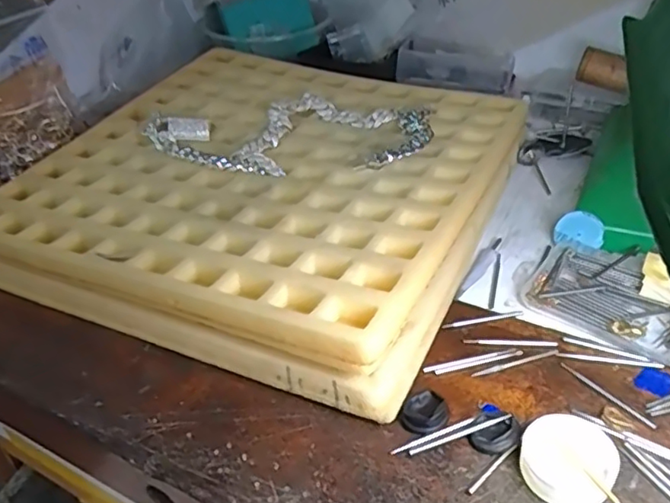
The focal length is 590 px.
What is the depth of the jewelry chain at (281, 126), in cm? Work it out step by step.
Edges: (141, 133), (434, 112)
True size ≈ 18.5 cm
Size in pixels = √((434 − 141)² + (133 − 112)²) = 294 px
Distance from the camera = focal length × true size / size in pixels = 590 × 18.5 / 294 = 37.1 cm
